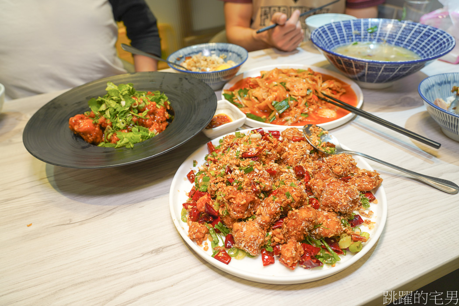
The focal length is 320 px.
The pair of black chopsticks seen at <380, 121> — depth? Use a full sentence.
Seen from the camera, the pair of black chopsticks seen at <380, 121> lies at a depth of 48.0 cm.
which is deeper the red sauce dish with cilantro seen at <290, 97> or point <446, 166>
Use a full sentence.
Comparing point <446, 166> and the red sauce dish with cilantro seen at <290, 97>, the more distant object is the red sauce dish with cilantro seen at <290, 97>.
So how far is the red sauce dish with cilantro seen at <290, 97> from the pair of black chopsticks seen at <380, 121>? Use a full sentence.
distance from the red sauce dish with cilantro seen at <290, 97> to the pair of black chopsticks seen at <380, 121> is roughly 14.6 cm
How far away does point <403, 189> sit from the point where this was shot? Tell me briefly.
The depth at point <403, 189> is 40.6 cm.
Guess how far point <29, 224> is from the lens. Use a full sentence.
From where the picture was taken, point <29, 224> is about 39.9 cm away.
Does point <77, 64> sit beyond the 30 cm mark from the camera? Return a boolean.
true
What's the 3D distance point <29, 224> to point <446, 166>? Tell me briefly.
The distance of point <29, 224> from point <446, 166> is about 54.9 cm.
